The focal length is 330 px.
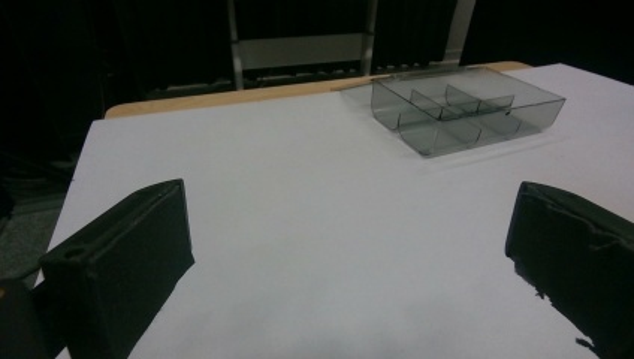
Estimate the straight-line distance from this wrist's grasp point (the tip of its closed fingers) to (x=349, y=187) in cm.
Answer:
18.5

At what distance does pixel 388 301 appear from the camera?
0.668 feet

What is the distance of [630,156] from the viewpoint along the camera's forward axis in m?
0.353

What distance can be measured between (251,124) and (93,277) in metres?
0.349

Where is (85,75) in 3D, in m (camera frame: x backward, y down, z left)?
(-1.245, -0.404, 0.895)

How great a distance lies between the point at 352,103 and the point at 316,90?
11.4cm

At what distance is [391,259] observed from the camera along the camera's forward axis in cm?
23.1

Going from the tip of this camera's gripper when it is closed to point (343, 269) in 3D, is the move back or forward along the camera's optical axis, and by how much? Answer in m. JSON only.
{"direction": "forward", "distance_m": 0.109}

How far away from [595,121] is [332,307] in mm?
447

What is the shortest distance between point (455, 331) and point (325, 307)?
78 millimetres

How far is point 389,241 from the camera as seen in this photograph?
244 mm

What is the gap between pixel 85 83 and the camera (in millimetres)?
1259

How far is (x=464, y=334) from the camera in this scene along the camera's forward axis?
188 mm

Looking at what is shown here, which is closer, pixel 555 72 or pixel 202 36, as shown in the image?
pixel 555 72

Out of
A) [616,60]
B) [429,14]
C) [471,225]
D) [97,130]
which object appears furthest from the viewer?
[429,14]

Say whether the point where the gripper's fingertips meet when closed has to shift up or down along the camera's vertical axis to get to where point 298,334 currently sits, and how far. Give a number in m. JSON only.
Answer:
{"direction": "down", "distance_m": 0.081}

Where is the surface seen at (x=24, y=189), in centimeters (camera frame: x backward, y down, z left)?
(-131.7, 3.8, 119.6)

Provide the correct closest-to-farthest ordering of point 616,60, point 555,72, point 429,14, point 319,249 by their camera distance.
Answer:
point 319,249 < point 555,72 < point 616,60 < point 429,14

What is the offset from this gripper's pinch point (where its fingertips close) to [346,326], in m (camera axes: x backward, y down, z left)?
(-0.076, 0.079, -0.007)

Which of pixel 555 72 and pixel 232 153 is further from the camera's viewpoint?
pixel 555 72

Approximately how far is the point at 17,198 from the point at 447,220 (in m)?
1.638

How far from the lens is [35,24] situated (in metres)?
1.115

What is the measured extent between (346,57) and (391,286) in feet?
5.734

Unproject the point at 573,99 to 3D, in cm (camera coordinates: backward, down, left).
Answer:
(-48.3, -12.1, -38.5)

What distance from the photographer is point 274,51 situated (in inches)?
65.76

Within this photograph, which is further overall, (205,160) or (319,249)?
(205,160)

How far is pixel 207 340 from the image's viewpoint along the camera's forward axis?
7.16 inches
